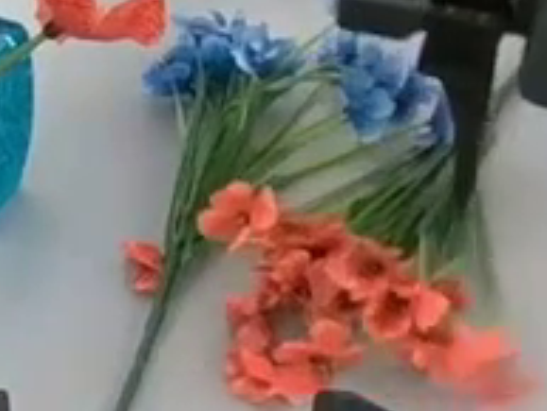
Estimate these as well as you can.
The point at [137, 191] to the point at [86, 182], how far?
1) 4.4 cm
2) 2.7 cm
2

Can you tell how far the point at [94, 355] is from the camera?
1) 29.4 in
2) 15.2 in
2

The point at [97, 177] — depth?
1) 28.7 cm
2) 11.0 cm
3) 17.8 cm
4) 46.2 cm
4

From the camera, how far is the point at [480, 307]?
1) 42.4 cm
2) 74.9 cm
1

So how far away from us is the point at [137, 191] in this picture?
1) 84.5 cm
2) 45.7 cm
2

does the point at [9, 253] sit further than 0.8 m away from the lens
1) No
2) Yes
1

